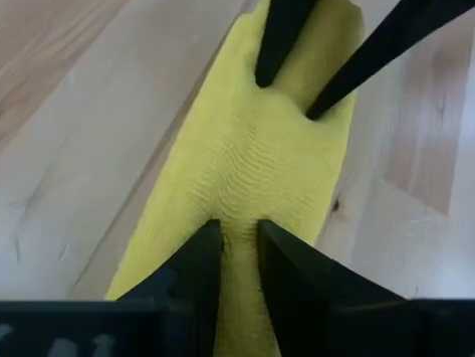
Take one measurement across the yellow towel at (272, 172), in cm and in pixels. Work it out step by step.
Physical size ≈ 5.3 cm
Edges: (180, 133), (330, 198)
Apparent size = √((330 − 180)² + (198 − 133)²) = 163 px
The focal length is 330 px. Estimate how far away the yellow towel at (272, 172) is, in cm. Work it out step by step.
Distance from the camera = focal length × physical size / apparent size = 330 × 5.3 / 163 = 10.7 cm
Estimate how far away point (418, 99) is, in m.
0.12
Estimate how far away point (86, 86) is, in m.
0.10
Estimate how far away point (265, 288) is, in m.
0.09
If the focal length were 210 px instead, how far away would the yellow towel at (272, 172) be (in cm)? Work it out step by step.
Distance from the camera = focal length × physical size / apparent size = 210 × 5.3 / 163 = 6.8 cm
